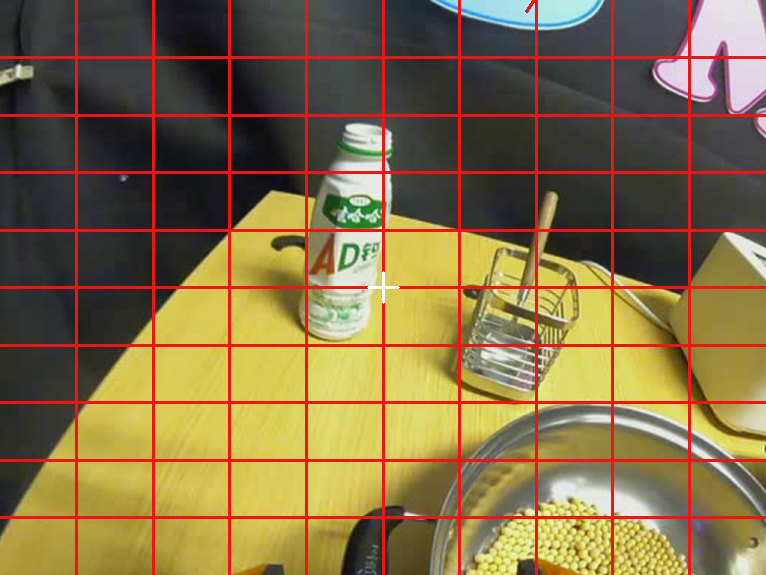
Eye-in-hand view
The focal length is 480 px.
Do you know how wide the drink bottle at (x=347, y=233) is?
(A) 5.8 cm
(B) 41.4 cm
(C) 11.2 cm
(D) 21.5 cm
A
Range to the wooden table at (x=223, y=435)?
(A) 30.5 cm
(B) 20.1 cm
A
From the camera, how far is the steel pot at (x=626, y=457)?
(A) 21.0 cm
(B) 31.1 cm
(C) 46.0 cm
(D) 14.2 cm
B
